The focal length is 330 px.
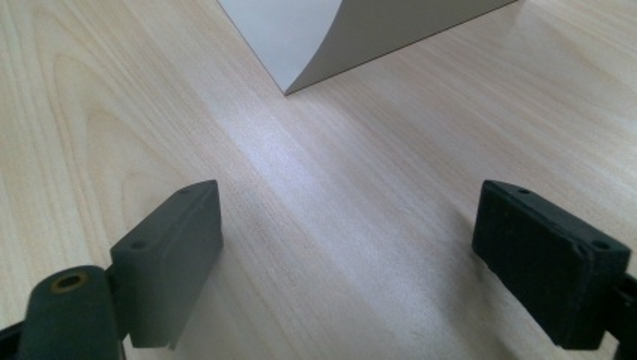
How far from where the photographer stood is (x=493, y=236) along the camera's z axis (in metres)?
0.082

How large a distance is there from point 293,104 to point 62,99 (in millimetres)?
97

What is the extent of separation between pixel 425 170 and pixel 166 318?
9.2cm

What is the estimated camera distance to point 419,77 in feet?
0.454

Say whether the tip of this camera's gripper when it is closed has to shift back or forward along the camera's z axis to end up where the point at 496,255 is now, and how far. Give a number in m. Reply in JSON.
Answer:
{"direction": "back", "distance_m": 0.031}

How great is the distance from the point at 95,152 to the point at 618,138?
197mm

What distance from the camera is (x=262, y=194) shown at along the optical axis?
0.113m

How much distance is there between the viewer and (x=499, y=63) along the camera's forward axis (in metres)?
0.142

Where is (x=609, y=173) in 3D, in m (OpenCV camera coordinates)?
(0.103, -0.002, 0.115)

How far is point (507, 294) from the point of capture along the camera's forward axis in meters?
0.096

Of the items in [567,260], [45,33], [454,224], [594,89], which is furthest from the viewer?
[45,33]

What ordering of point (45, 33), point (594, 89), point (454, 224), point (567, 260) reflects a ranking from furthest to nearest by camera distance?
point (45, 33)
point (594, 89)
point (454, 224)
point (567, 260)

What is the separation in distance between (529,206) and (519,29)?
12.2cm

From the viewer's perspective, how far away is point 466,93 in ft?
0.439

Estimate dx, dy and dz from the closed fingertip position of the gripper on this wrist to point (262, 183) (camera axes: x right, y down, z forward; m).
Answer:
(-0.028, -0.005, 0.002)

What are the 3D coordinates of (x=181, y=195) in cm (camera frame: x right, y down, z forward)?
(-3.3, 0.4, 7.9)

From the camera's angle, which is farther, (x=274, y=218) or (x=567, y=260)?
(x=274, y=218)

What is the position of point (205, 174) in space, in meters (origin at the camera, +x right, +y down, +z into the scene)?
(-0.040, -0.002, 0.117)

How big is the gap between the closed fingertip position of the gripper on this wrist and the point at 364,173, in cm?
1.2

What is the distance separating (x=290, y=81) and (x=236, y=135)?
0.034m

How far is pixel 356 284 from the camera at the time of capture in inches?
3.85

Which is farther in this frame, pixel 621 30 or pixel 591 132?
pixel 621 30

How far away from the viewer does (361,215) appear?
0.356 ft

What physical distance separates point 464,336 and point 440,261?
0.070ft

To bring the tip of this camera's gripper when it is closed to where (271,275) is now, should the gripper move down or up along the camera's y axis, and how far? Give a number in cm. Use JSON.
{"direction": "down", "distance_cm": 2.3}

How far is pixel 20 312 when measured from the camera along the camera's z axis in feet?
0.298

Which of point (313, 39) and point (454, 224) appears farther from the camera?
point (313, 39)
